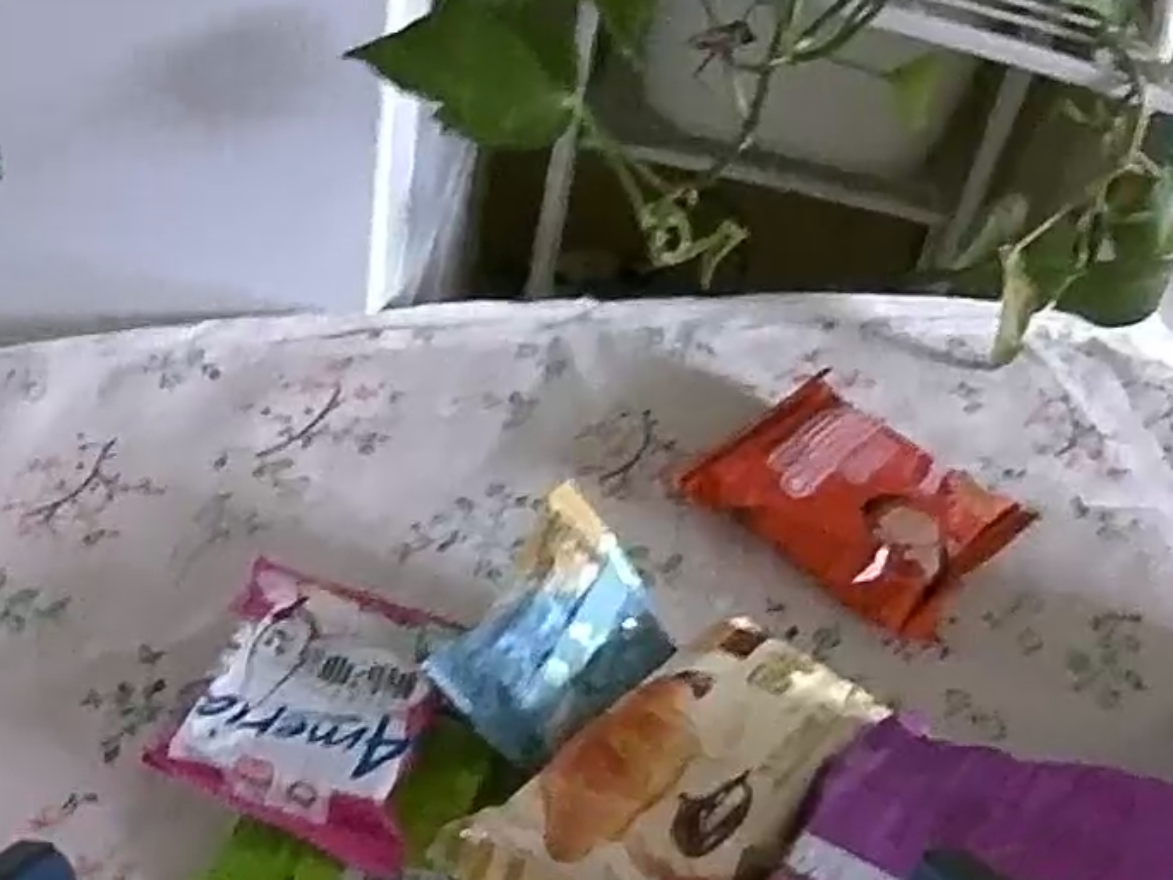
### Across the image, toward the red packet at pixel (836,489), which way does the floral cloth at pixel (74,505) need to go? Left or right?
right

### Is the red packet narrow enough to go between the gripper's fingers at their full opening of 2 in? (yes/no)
no

